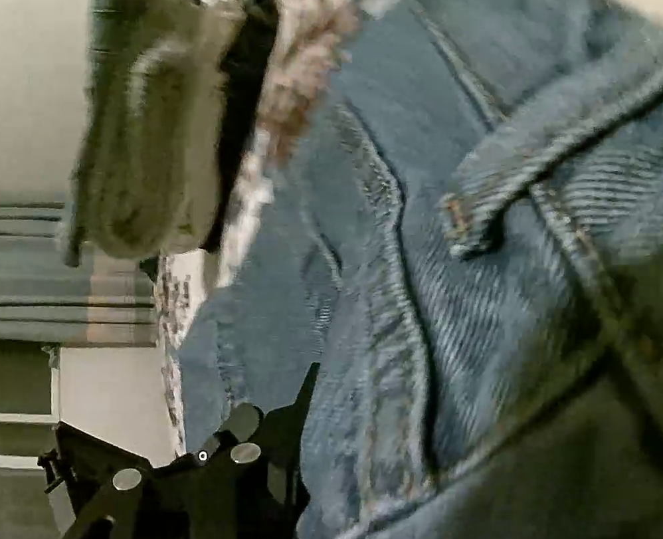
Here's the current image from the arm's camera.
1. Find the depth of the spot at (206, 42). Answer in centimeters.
Roughly 35.3 cm
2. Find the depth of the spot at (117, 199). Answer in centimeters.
Roughly 38.8 cm
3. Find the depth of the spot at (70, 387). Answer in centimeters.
Roughly 161.4 cm
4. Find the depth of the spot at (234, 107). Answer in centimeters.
Roughly 40.4 cm
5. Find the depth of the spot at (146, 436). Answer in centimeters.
Roughly 161.1 cm
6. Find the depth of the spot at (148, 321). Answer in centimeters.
Roughly 189.8 cm
